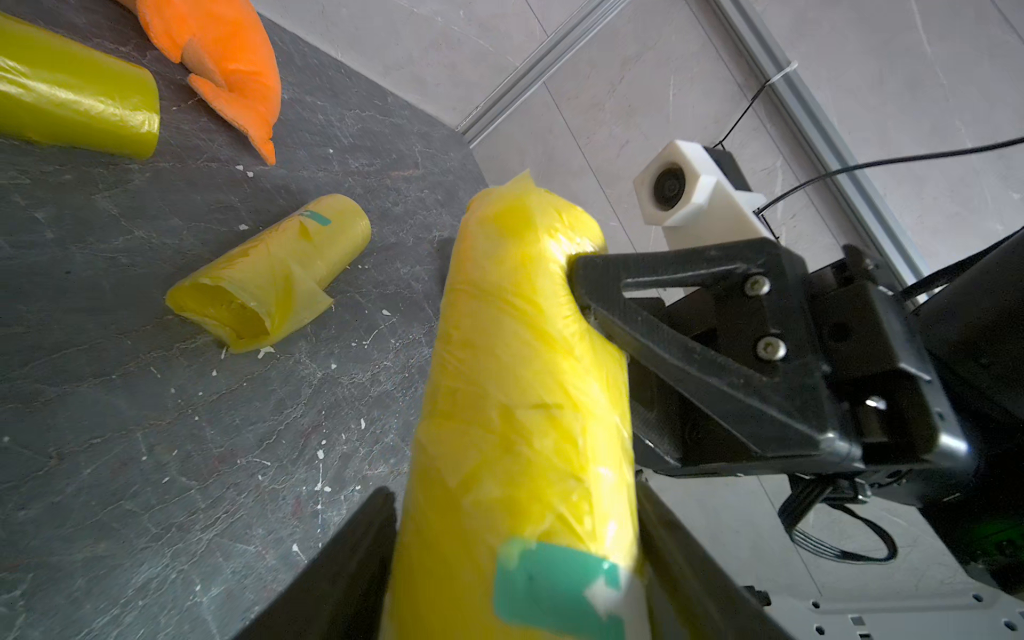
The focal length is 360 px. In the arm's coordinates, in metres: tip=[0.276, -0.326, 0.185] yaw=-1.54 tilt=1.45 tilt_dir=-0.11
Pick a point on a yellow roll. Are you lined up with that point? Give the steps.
Yellow roll: pixel (254, 296)
Where the gripper would land if lowered straight down: (219, 628)
Offset right in the picture ~ -0.076 m (as if seen from straight overhead; perspective puts the point's pixel right of the landing spot)
Offset up in the picture ~ 0.109 m
Picture right, in the arm's axes = (cos(yaw), sin(yaw)) = (cos(-1.54), sin(-1.54)) = (0.031, -1.000)
Picture up, in the arm's axes = (-sin(yaw), cos(yaw)) = (1.000, 0.031)
Move = offset right * picture right + offset up * picture up = -0.076 * (0.031, -1.000) + 0.109 * (1.000, 0.031) = (0.107, 0.079) m
New position = tip + move = (0.276, -0.326) + (0.107, 0.079) = (0.383, -0.247) m
Length of the move = sqrt(0.107**2 + 0.079**2) = 0.133 m
Lined up (within 0.02 m)? 0.133 >= 0.02, so no
